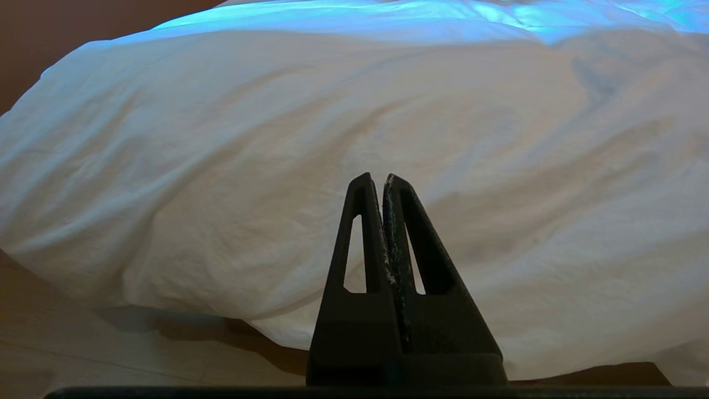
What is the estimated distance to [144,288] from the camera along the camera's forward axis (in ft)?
1.67

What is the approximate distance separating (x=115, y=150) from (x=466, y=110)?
464 millimetres

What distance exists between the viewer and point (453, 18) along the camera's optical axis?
0.80 m

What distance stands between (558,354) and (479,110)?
0.929 feet

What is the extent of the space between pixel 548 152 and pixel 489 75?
141 mm

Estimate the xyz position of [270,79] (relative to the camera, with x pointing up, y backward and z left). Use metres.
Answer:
(0.161, -0.483, 0.117)

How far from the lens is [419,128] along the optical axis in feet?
1.39

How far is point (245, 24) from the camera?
2.045ft

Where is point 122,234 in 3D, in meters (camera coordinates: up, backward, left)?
(-0.049, -0.472, 0.313)

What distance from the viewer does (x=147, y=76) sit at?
0.50 m

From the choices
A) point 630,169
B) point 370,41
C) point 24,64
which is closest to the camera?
point 630,169

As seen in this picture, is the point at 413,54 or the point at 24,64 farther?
the point at 24,64

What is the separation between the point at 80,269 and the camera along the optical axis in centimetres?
51.7

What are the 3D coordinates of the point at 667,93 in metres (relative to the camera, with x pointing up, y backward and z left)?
(0.123, -0.418, -0.370)

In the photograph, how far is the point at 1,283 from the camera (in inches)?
38.01

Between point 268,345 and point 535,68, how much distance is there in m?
0.74

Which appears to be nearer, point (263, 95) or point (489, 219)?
point (489, 219)

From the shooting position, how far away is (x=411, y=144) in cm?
41.8

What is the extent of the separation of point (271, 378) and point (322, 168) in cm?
52.8

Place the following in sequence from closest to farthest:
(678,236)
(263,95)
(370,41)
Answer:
(678,236) < (263,95) < (370,41)

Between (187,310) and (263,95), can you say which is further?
(187,310)

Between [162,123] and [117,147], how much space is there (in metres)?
0.07

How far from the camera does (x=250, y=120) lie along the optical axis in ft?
1.48
